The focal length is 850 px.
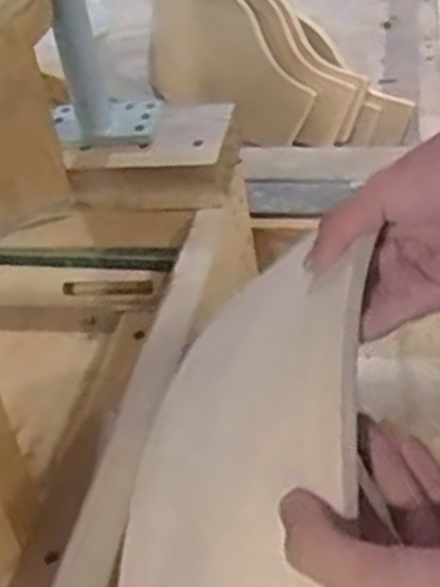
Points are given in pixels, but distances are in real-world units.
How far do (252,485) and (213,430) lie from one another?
5.8cm

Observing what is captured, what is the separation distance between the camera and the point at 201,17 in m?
1.004

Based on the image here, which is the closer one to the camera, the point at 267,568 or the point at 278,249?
the point at 267,568

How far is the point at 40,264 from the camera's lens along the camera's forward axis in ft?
2.600

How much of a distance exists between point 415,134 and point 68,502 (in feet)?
1.826

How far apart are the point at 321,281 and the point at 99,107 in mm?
376

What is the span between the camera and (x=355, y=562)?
0.327 m

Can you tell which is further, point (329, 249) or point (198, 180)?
point (198, 180)

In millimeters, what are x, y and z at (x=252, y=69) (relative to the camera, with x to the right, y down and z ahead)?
(36, -257, 953)

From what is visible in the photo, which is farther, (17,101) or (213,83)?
(213,83)

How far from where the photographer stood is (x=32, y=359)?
780 mm

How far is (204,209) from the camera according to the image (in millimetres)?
718

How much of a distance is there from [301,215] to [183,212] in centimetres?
13.4

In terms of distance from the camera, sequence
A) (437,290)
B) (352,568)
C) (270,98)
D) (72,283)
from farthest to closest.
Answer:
(270,98) → (72,283) → (437,290) → (352,568)

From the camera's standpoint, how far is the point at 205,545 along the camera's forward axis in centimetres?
42.8

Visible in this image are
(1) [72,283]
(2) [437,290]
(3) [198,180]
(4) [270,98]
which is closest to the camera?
(2) [437,290]

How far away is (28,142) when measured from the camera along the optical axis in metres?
0.542

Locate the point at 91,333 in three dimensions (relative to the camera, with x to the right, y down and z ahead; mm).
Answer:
(-112, 32, 790)

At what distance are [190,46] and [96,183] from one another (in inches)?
14.74

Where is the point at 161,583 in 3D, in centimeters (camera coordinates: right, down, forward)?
(-2.6, 13.5, 44.1)

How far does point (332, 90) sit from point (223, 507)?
0.588m

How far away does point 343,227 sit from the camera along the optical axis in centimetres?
42.8

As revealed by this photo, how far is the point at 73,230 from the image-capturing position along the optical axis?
0.756m
